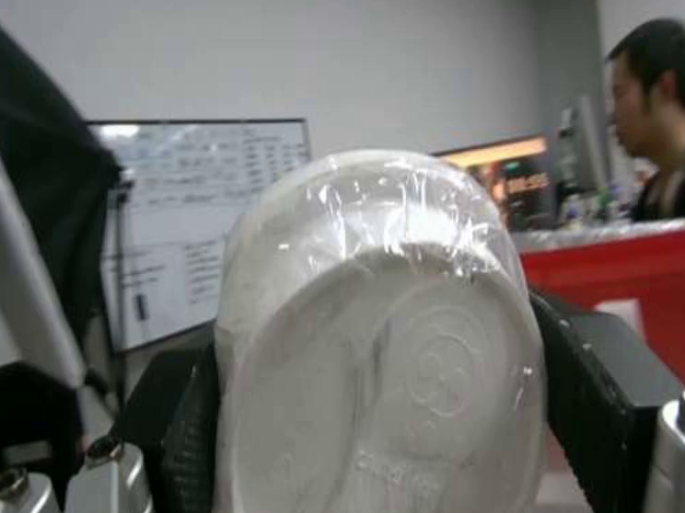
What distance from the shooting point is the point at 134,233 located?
2.281 m

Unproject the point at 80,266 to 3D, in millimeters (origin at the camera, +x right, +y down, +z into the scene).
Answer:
(-624, 18, 1056)

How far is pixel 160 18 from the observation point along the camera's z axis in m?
2.618

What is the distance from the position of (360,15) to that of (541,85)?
300.4 centimetres

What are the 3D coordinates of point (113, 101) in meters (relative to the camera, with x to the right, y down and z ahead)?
(-1.226, -0.621, 2.410)

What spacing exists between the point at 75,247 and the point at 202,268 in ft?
4.944

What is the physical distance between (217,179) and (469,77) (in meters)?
3.190

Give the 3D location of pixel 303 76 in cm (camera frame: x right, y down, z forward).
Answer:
(-28.5, -97.8, 330.9)

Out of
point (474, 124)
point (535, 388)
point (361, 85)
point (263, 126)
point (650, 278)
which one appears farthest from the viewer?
point (474, 124)

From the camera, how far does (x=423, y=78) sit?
4281 mm

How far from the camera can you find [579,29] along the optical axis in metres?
5.297

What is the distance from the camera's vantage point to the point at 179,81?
2.669 metres

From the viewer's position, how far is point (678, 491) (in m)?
0.083

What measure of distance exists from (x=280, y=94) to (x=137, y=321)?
1.533 metres

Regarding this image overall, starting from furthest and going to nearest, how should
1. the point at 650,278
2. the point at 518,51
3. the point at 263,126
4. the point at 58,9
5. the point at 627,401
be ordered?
1. the point at 518,51
2. the point at 263,126
3. the point at 58,9
4. the point at 650,278
5. the point at 627,401

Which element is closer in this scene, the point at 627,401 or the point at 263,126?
the point at 627,401

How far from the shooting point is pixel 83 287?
1.053m

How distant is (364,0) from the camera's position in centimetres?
379.4

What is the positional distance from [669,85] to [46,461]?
8.377 feet

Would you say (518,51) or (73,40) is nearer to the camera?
(73,40)

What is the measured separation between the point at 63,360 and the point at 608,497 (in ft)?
3.556

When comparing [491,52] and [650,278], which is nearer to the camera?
[650,278]

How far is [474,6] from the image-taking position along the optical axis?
496.0 centimetres
